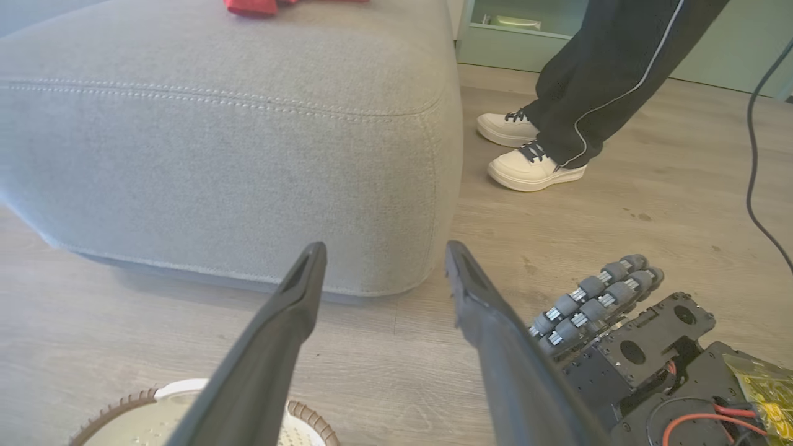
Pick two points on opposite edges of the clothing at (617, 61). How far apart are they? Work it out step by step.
Actual size ≈ 18.6 cm
Opposite edges: (580, 29), (654, 92)
Apparent size = √((654 - 580)² + (92 - 29)²) = 97 px
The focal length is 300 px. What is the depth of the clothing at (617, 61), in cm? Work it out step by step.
Distance from the camera = focal length · actual size / apparent size = 300 · 18.6 / 97 = 57.5 cm
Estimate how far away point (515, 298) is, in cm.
53.3
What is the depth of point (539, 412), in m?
0.053
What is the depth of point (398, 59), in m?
0.294
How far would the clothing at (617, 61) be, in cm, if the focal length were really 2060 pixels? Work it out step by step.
Distance from the camera = focal length · actual size / apparent size = 2060 · 18.6 / 97 = 395.0 cm
